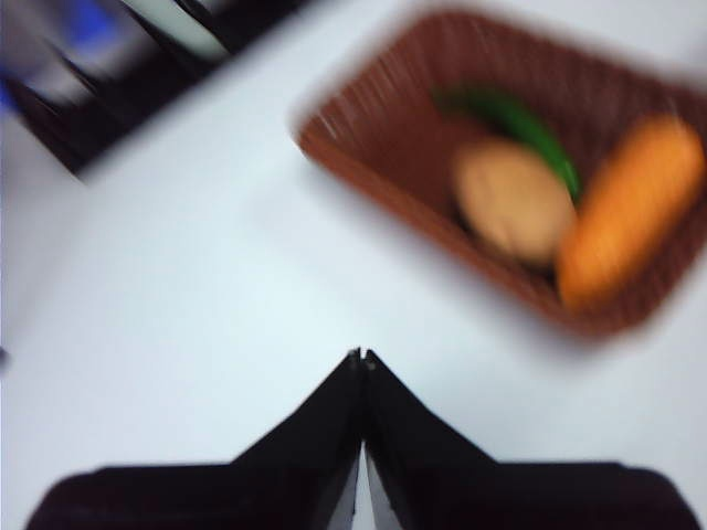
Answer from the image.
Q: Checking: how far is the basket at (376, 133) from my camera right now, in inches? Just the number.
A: 17.7
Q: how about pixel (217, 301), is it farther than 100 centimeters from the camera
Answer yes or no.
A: no
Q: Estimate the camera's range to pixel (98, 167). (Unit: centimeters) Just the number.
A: 55.5
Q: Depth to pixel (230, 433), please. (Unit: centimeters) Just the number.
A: 35.8
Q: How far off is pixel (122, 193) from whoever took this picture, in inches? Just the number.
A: 20.7
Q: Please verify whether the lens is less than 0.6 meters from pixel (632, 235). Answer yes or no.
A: yes
